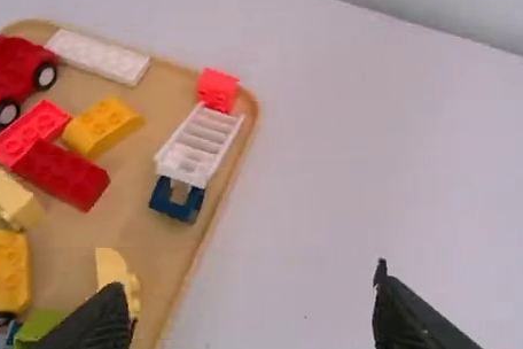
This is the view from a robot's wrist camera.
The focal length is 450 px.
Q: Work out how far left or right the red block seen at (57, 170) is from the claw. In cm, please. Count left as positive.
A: 14.7
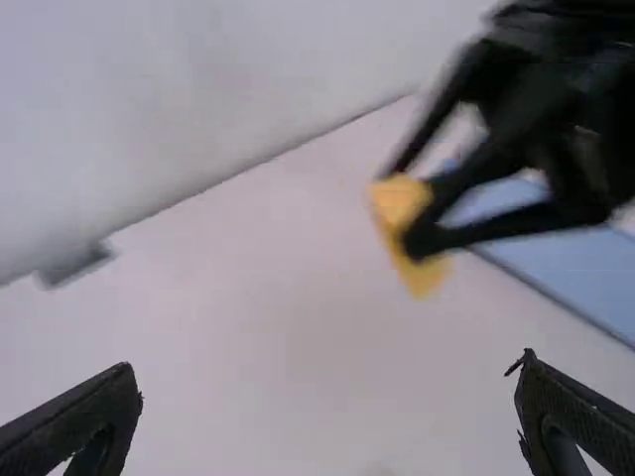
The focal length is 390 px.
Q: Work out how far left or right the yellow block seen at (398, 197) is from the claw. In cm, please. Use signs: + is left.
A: -3.0
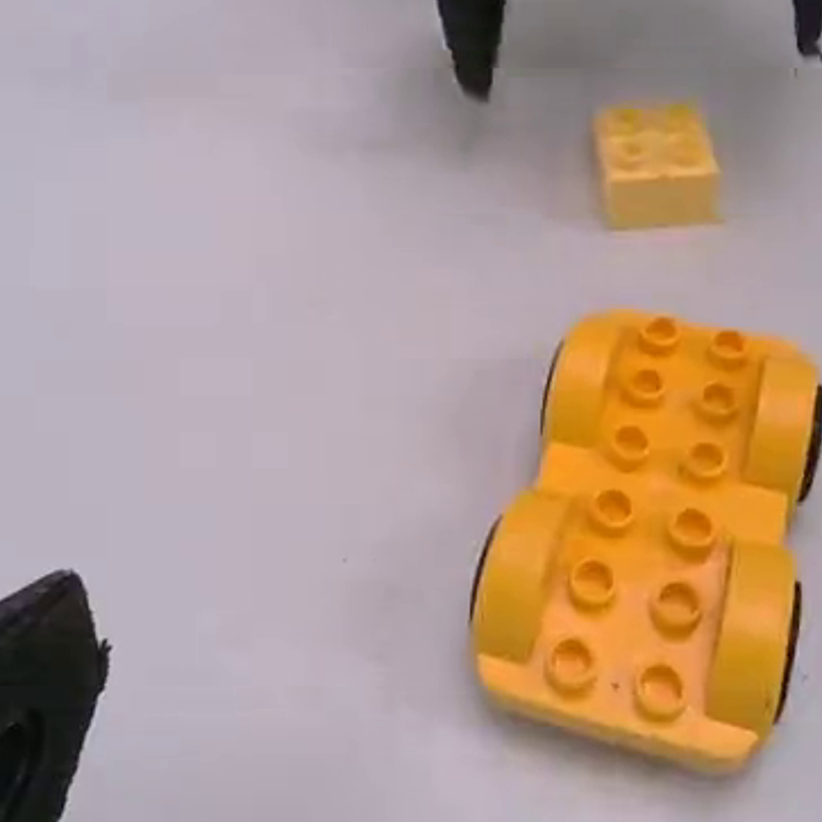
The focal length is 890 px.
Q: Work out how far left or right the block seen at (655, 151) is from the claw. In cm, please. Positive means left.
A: -3.8
